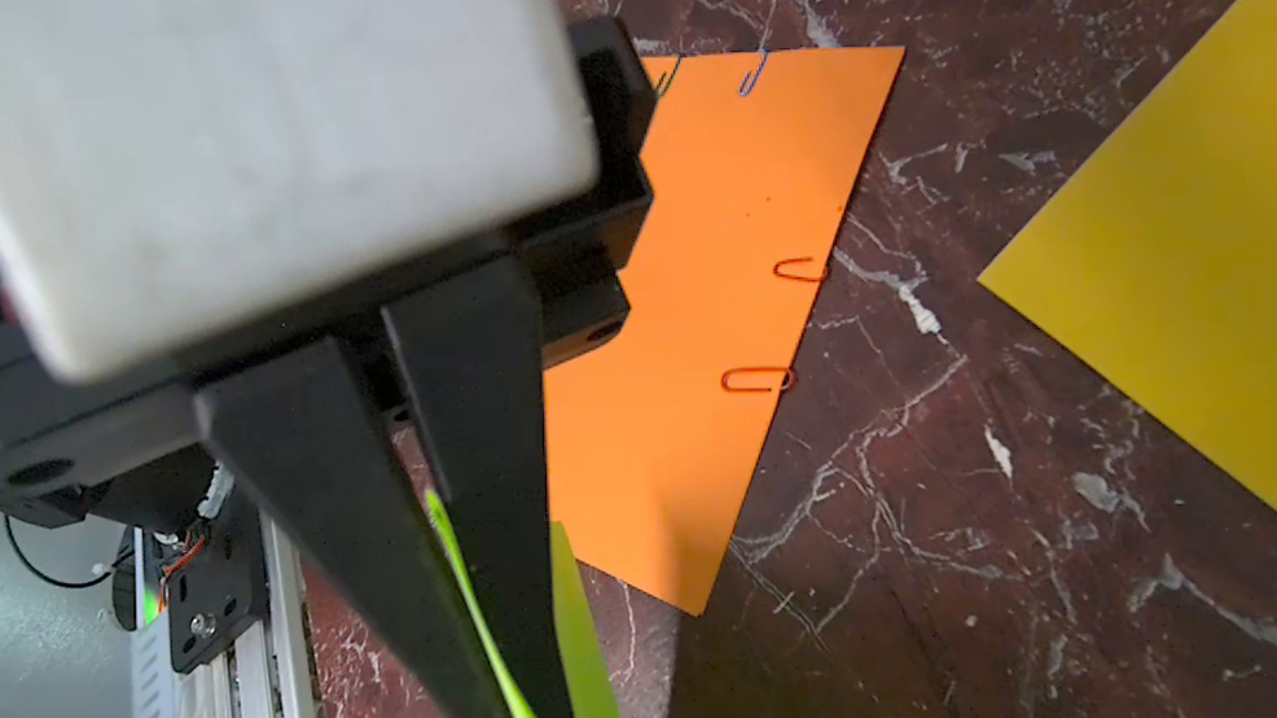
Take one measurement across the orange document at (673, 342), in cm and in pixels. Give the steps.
Real size ≈ 21.0 cm
Opposite edges: (594, 564), (778, 52)
Size in pixels = √((778 - 594)² + (564 - 52)²) = 544 px
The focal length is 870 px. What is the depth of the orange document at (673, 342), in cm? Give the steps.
Distance = focal length · real size / size in pixels = 870 · 21.0 / 544 = 33.6 cm
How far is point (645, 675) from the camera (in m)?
0.310
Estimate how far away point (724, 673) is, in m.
0.292
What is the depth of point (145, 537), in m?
0.547
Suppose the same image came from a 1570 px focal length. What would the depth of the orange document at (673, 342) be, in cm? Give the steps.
Distance = focal length · real size / size in pixels = 1570 · 21.0 / 544 = 60.6 cm
